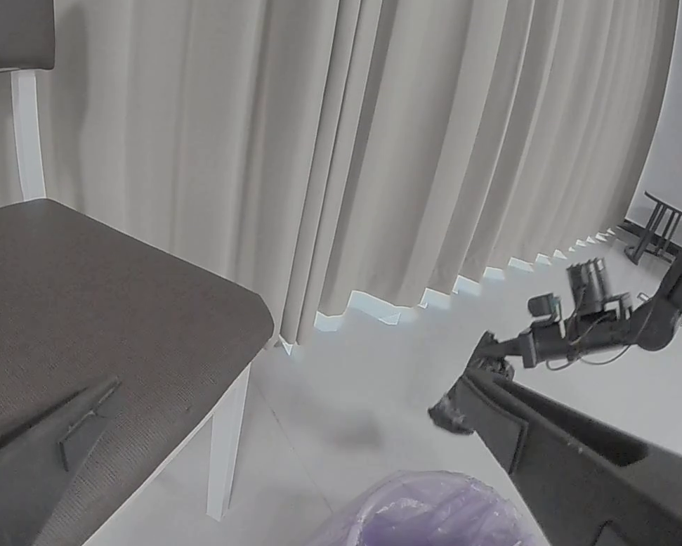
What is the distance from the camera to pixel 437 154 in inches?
35.04

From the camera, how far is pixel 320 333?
977 millimetres

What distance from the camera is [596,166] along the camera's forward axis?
1596 millimetres

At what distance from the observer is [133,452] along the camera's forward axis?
17.1cm

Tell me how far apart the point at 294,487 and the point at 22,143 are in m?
0.679

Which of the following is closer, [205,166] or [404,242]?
[205,166]

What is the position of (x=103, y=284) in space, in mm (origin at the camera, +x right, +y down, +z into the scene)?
(-196, 17, 267)

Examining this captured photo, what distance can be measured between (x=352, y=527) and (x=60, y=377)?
1.067 feet

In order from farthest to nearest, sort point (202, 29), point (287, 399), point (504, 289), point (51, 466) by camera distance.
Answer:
1. point (504, 289)
2. point (287, 399)
3. point (202, 29)
4. point (51, 466)

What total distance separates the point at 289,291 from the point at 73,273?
542 millimetres

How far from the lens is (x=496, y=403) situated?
3.29 inches

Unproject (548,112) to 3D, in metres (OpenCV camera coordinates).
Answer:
(0.753, -0.524, 1.136)

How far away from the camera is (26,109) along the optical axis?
31.3 cm

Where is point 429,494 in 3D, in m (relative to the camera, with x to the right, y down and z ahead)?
(0.111, 0.264, 0.413)

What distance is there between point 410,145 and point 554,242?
1.226 m

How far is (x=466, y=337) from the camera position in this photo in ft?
3.636

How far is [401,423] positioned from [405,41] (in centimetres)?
80.6

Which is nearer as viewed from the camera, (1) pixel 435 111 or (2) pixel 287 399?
(2) pixel 287 399

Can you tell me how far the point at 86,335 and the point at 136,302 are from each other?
0.053 m

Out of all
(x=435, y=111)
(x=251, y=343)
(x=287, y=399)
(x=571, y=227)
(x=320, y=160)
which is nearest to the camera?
(x=251, y=343)

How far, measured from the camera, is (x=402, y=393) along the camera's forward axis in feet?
2.829

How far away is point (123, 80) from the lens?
394mm

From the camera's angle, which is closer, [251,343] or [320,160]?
[251,343]
